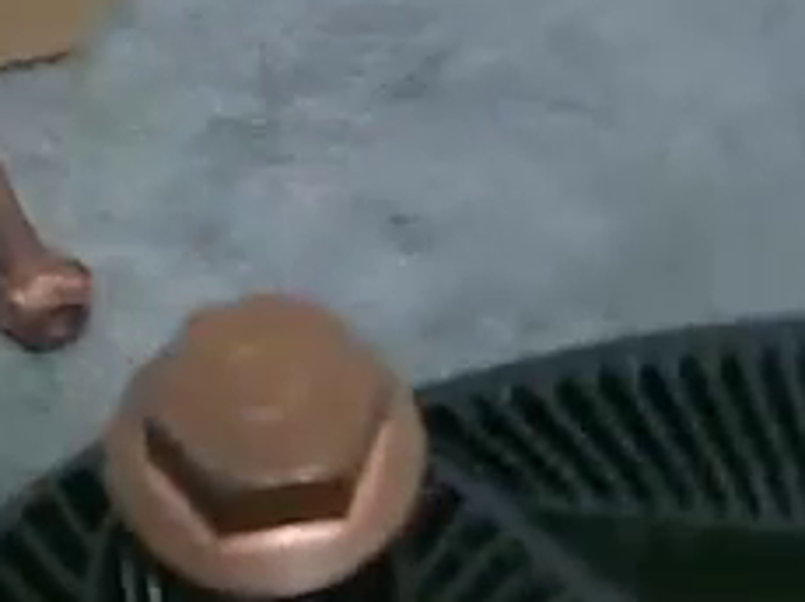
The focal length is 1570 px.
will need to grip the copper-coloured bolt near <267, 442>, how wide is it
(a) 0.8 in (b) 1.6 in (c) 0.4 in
(a)
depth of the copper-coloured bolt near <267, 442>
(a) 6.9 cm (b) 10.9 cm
(b)
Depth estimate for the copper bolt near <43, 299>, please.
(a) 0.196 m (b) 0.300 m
(b)
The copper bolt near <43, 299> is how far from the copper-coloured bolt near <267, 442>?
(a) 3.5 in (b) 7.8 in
(b)
